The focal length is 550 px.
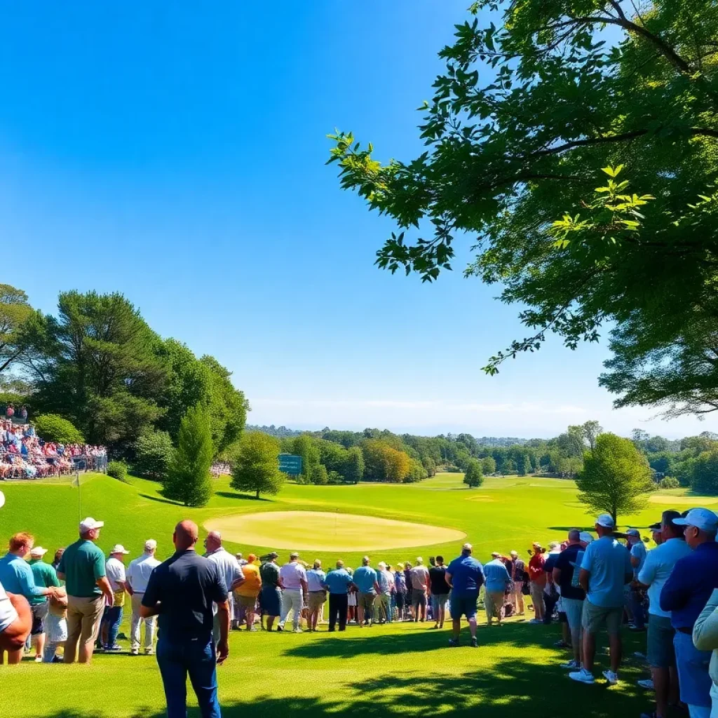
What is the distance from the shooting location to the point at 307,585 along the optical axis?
41.4ft

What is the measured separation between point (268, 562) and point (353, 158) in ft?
34.0

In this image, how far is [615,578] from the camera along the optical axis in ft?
21.0

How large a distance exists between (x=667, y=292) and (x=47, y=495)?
2712cm

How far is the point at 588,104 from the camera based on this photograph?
200 inches

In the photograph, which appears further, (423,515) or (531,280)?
(423,515)

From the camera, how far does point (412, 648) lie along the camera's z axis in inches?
354

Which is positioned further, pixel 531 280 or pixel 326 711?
pixel 531 280

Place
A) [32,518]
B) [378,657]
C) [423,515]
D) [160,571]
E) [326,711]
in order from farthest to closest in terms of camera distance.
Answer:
1. [423,515]
2. [32,518]
3. [378,657]
4. [326,711]
5. [160,571]

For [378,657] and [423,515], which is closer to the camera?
[378,657]

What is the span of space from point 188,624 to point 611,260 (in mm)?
5010

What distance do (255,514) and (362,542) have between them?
10.5 m

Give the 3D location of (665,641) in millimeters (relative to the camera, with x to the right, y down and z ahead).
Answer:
(3100, 2858, 5547)

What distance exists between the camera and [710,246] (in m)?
4.94

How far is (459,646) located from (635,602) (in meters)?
3.73

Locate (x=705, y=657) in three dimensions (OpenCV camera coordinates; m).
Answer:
(2.92, 2.51, 4.61)

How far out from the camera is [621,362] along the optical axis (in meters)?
16.0

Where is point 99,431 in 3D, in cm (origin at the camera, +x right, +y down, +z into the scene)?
(-2349, 656, 4953)

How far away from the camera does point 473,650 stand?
837cm

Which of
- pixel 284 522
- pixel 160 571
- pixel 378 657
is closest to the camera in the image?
pixel 160 571

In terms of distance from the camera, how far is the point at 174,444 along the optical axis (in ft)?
182

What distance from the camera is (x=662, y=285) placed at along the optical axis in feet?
17.1

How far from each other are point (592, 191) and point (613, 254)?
137 centimetres
